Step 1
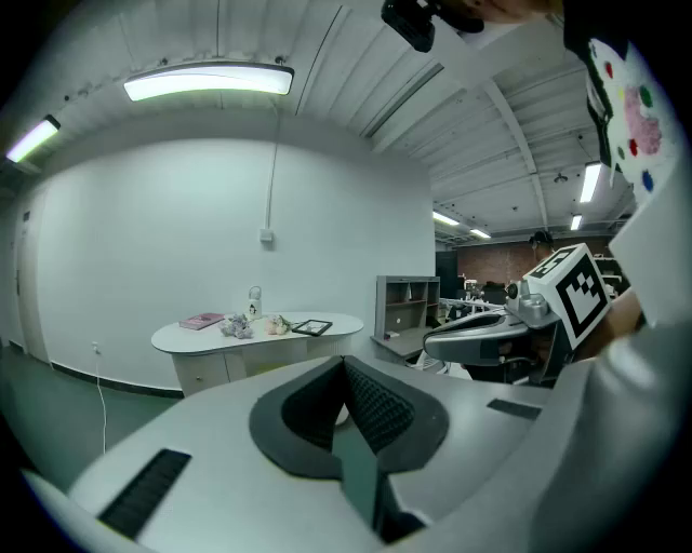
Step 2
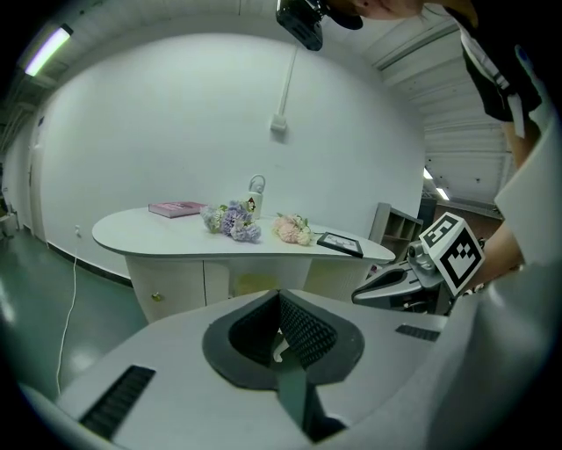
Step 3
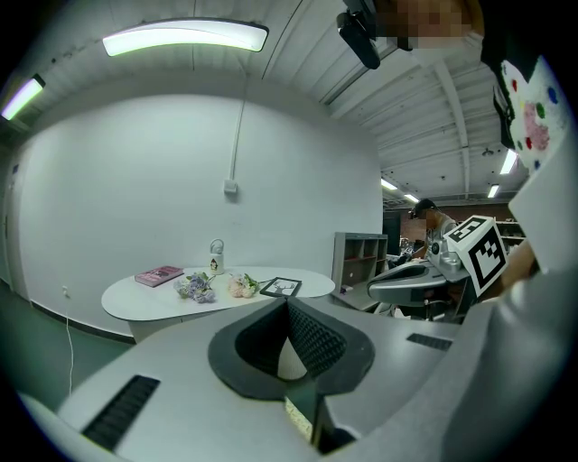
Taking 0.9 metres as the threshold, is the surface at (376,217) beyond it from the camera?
yes
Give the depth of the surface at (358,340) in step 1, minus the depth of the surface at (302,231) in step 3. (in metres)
0.34
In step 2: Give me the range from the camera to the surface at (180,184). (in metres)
0.67
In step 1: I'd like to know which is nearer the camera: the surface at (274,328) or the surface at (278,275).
surface at (274,328)
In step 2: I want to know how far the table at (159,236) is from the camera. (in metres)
0.25
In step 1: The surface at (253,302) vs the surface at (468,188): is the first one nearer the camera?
yes
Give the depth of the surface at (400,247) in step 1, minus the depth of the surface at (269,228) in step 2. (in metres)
1.14
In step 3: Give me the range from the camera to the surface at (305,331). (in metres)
0.08
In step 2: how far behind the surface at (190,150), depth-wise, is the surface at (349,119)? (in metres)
0.15
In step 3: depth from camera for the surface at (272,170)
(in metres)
1.02
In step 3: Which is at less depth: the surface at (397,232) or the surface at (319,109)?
surface at (319,109)
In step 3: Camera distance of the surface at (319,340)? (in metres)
0.06
